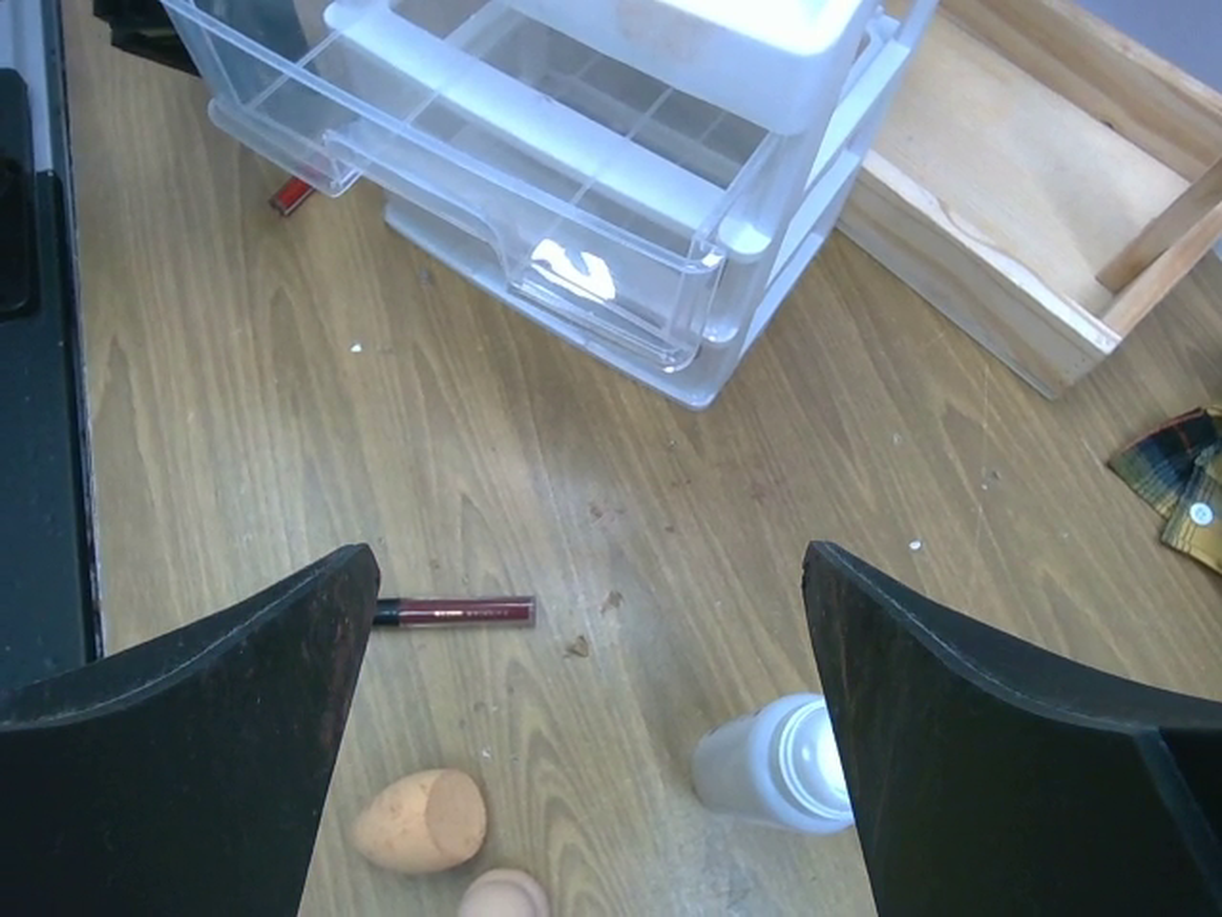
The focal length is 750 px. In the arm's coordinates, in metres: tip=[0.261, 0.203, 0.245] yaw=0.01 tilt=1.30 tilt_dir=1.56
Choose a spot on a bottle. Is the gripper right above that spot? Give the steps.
Bottle: pixel (766, 768)
Going straight down, the gripper lands at: (567, 706)
Gap right in the picture ≈ 0.060 m
Gap up in the picture ≈ -0.034 m
Picture right, in the arm's axes = (cos(yaw), sin(yaw)) = (cos(0.01), sin(0.01)) = (1.000, 0.010)
Picture up, in the arm's axes = (-sin(yaw), cos(yaw)) = (-0.010, 1.000)
Move = gap right * picture right + gap up * picture up = 0.060 * (1.000, 0.010) + (-0.034) * (-0.010, 1.000) = (0.060, -0.033) m
Goal = tip + move = (0.261, 0.203) + (0.060, -0.033) = (0.321, 0.170) m
Distance to move = sqrt(0.060^2 + (-0.033)^2) = 0.068 m
Lined up (within 0.02 m)? 0.068 >= 0.02, so no
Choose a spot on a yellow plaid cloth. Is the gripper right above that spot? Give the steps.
Yellow plaid cloth: pixel (1173, 467)
Going straight down, the gripper lands at: (567, 706)
Gap right in the picture ≈ 0.340 m
Gap up in the picture ≈ 0.128 m
Picture right, in the arm's axes = (cos(yaw), sin(yaw)) = (cos(0.01), sin(0.01)) = (1.000, 0.010)
Picture up, in the arm's axes = (-sin(yaw), cos(yaw)) = (-0.010, 1.000)
Move = gap right * picture right + gap up * picture up = 0.340 * (1.000, 0.010) + 0.128 * (-0.010, 1.000) = (0.339, 0.131) m
Goal = tip + move = (0.261, 0.203) + (0.339, 0.131) = (0.600, 0.334) m
Distance to move = sqrt(0.339^2 + 0.131^2) = 0.363 m
Lined up (within 0.02 m)? 0.363 >= 0.02, so no
